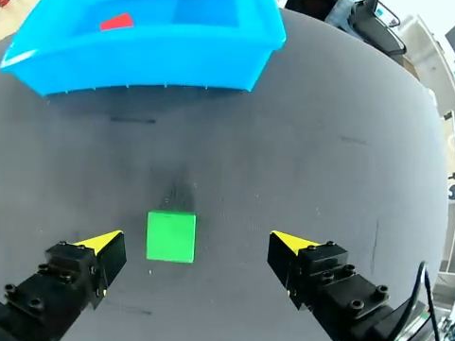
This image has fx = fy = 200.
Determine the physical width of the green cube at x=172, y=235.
2.9 centimetres.

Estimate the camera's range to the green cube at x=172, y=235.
11.1 centimetres.

